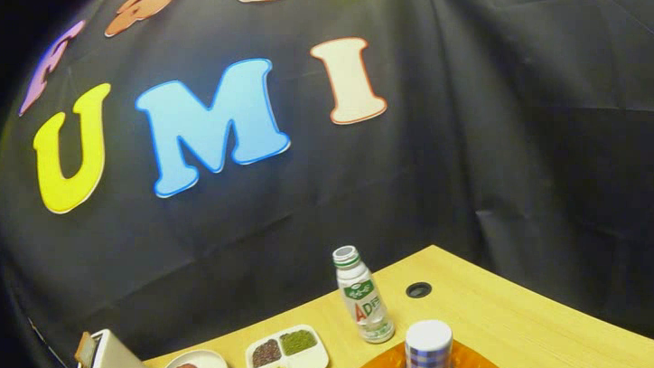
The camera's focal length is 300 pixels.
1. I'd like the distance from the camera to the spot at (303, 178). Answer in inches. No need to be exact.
roughly 29 inches
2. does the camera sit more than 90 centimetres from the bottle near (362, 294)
nope
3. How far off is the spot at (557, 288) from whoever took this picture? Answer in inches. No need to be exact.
roughly 23 inches
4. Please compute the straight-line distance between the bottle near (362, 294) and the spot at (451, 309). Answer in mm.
roughly 176 millimetres
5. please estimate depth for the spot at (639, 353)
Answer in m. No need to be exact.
roughly 0.15 metres
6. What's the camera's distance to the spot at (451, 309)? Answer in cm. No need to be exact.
roughly 42 centimetres
